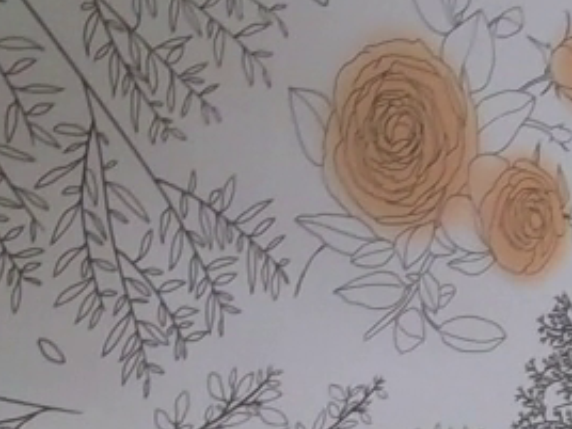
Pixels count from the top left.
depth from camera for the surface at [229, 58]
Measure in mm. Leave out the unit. 154
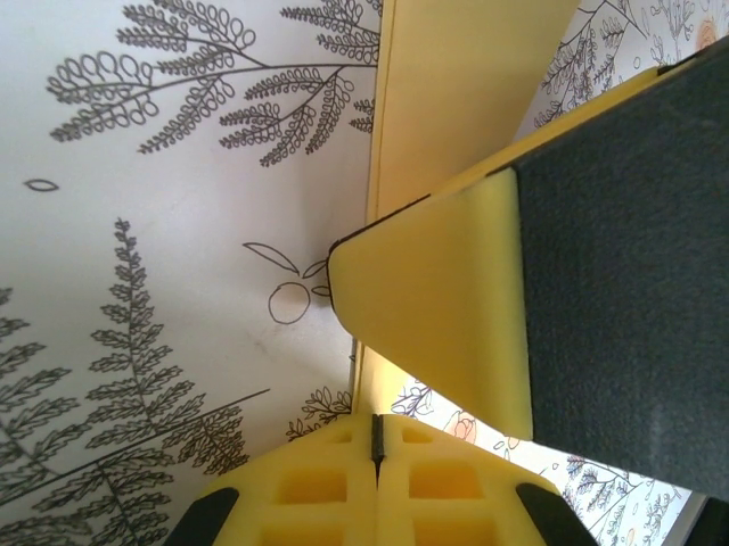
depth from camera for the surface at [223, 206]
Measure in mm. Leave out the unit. 72
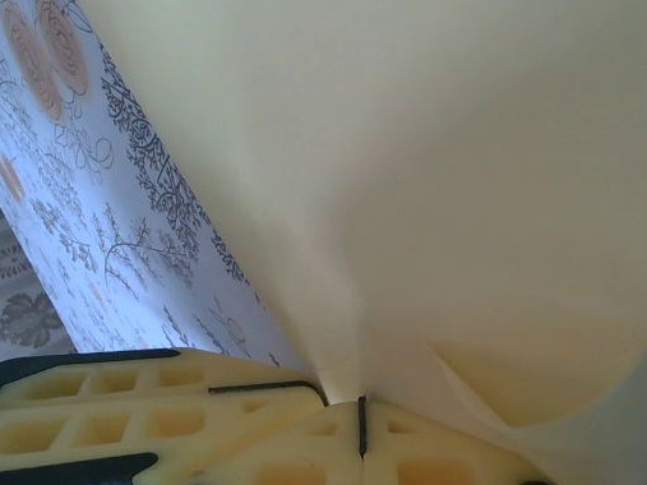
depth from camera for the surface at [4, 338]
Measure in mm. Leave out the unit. 575
